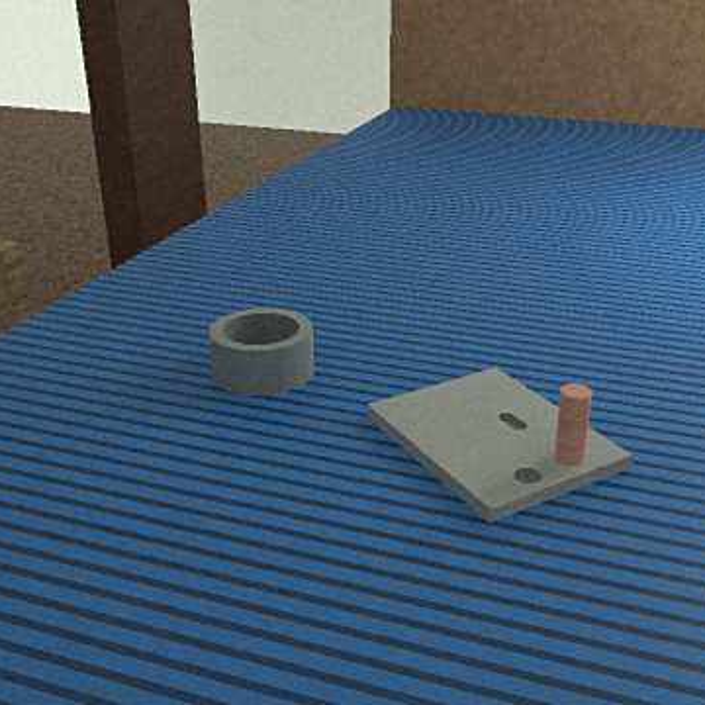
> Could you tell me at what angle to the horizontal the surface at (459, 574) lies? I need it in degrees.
0 degrees
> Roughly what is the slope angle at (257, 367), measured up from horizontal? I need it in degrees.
90 degrees
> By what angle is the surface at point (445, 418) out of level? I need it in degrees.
0 degrees
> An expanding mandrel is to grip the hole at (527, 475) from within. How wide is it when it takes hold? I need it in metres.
0.023 metres
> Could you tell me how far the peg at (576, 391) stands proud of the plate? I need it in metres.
0.063 metres
